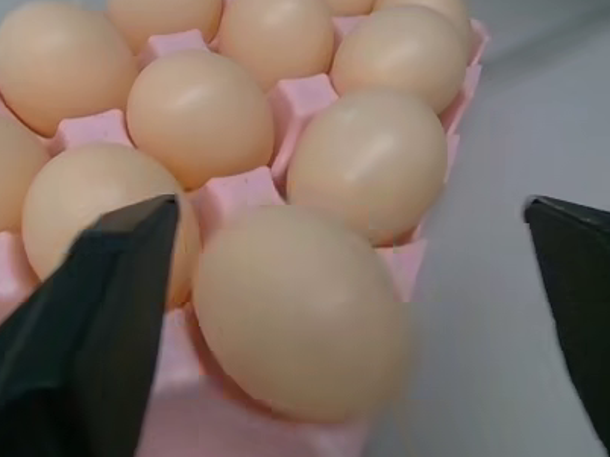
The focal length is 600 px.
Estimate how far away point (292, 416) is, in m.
0.121
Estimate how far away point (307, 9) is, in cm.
19.0
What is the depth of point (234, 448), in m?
0.128
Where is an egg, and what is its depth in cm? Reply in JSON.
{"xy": [299, 310], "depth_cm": 11.4}
